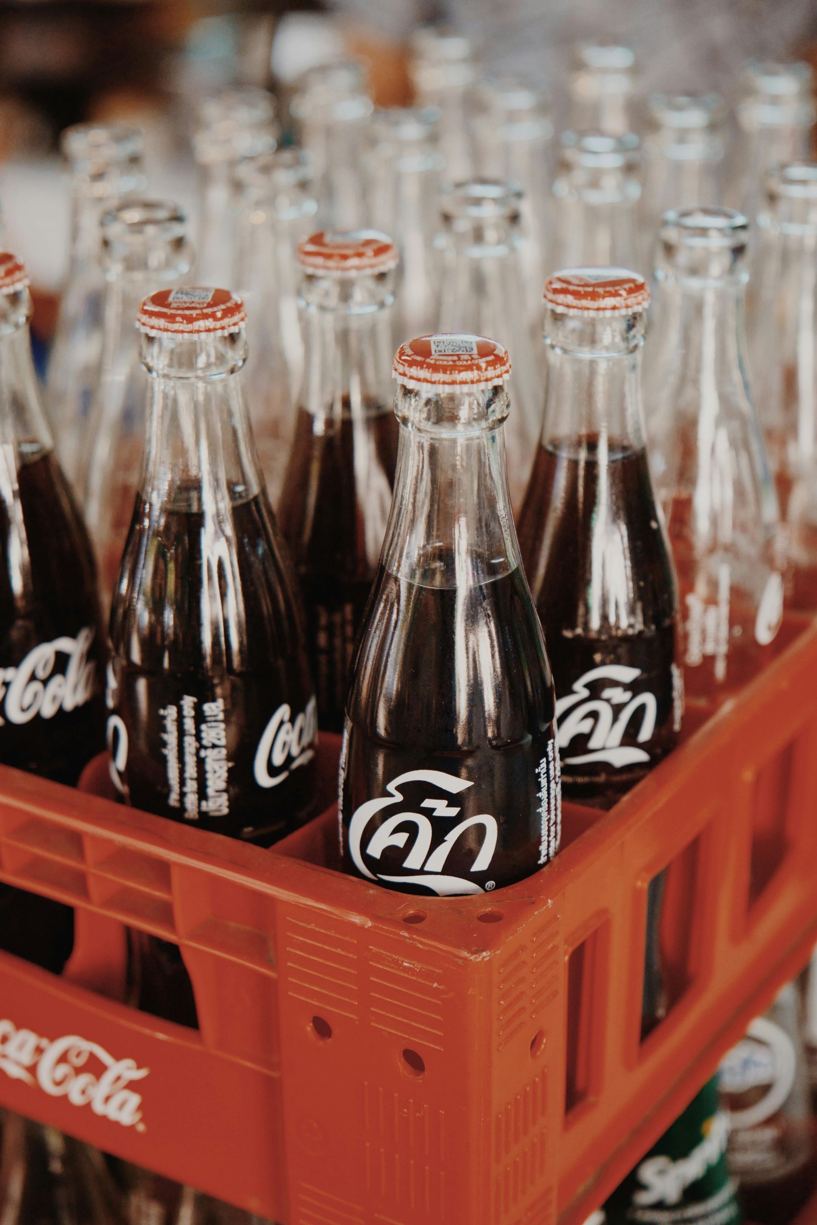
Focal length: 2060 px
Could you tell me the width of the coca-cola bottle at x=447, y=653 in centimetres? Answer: 5.3
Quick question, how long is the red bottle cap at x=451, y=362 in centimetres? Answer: 3.1
